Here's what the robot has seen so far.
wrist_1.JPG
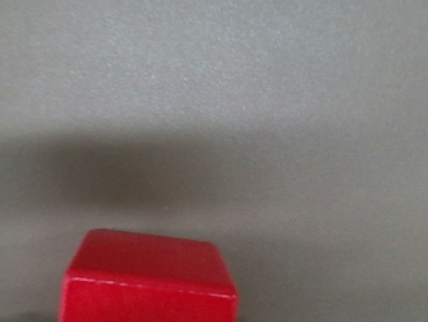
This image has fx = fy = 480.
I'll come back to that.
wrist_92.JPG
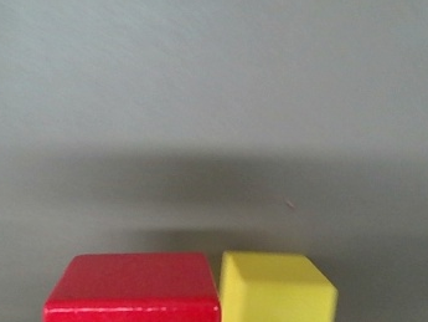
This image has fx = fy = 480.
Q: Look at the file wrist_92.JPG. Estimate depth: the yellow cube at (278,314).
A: 24.3 centimeters.
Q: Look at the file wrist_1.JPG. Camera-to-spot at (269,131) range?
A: 17.8 centimeters.
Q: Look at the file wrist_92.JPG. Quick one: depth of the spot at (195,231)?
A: 28.3 centimeters.
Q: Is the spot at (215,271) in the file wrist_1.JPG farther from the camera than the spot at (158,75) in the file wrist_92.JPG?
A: No.
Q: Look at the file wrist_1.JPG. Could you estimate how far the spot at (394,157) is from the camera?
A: 18.5 centimeters.
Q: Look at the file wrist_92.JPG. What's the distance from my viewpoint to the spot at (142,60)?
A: 26.4 centimeters.
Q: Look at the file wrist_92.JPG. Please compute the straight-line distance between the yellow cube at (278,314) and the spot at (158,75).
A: 14.1 centimeters.
